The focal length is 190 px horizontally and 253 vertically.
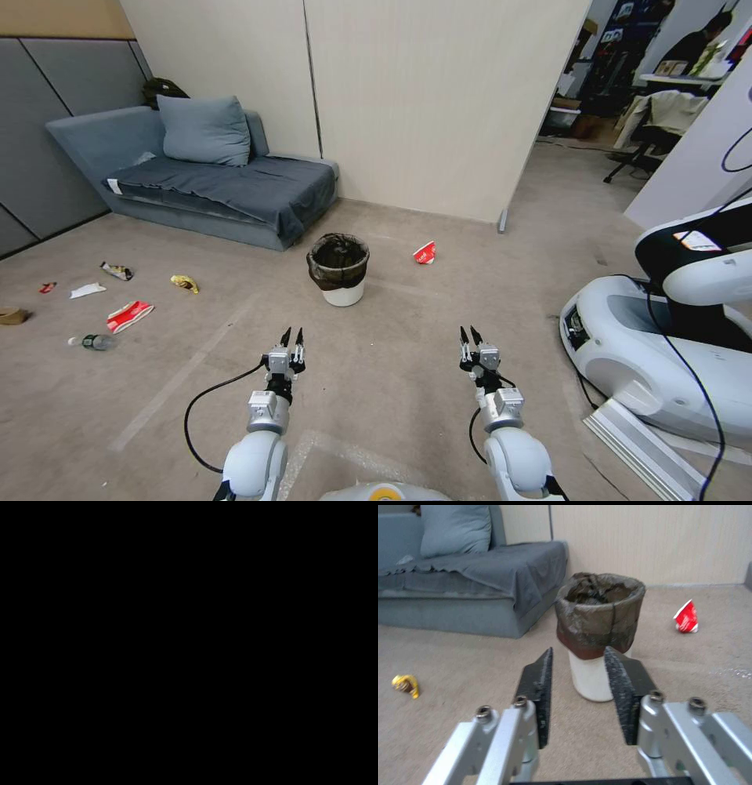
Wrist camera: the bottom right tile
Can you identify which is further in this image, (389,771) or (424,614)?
(424,614)

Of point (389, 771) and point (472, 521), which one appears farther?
point (472, 521)

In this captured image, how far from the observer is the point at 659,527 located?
1231 mm

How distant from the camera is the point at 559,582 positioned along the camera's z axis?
1.306m

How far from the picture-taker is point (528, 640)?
3.035ft

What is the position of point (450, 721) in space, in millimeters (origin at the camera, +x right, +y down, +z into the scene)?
(-338, 167, 561)

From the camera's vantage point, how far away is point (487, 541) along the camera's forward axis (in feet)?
4.514

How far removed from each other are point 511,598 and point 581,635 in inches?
21.48

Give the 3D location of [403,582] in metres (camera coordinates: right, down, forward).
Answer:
(-0.953, -0.285, 1.117)

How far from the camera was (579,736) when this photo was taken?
1.534 feet

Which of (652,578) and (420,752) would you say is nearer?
(420,752)

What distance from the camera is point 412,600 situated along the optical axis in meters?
1.168

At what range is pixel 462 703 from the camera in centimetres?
61.7

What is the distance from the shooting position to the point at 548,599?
1.235 m

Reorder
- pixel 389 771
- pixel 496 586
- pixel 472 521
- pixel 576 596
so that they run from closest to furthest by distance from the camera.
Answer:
pixel 389 771
pixel 576 596
pixel 496 586
pixel 472 521

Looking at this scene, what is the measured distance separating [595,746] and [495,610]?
76.9cm

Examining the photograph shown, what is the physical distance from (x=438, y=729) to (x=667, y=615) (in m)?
1.042

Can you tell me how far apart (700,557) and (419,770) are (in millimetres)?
1600

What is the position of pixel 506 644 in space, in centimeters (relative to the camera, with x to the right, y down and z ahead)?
(-27.7, -0.8, 91.9)

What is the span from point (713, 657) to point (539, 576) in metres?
0.824

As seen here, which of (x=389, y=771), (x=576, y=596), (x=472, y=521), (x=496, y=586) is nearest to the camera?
(x=389, y=771)

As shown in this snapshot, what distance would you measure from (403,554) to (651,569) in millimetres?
1836

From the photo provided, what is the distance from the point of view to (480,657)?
0.839 meters
